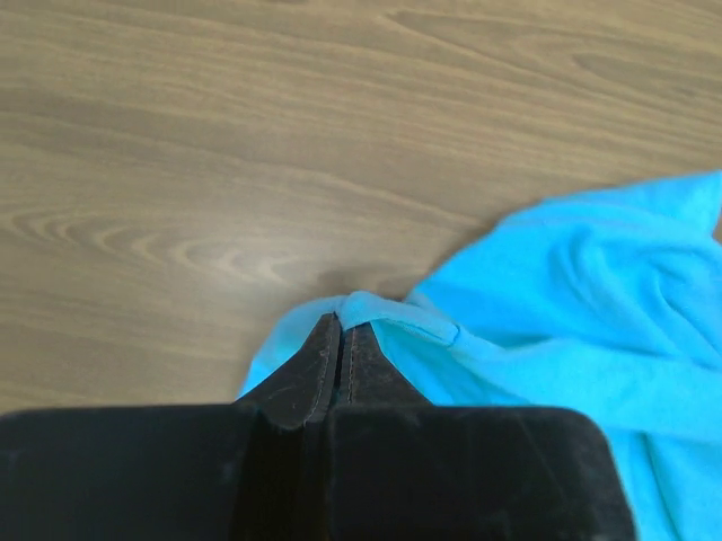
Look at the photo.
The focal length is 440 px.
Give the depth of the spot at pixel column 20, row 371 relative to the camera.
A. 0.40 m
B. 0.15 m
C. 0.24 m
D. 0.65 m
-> C
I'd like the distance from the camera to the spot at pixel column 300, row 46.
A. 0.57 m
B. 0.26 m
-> B
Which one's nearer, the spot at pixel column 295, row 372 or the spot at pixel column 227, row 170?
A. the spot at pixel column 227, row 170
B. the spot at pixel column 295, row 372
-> B
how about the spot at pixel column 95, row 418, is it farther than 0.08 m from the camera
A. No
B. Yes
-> A
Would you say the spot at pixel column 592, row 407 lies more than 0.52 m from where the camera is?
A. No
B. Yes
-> A
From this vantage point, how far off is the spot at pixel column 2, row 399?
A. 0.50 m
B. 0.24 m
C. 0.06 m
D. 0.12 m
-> B
